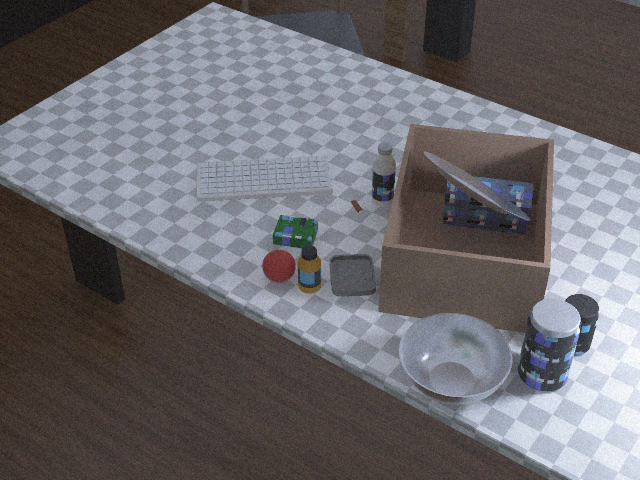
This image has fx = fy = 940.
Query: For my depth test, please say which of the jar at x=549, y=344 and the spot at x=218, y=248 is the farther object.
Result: The spot at x=218, y=248
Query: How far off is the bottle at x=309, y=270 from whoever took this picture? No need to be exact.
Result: Roughly 182 cm
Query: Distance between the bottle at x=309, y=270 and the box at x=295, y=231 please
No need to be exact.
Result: Roughly 16 cm
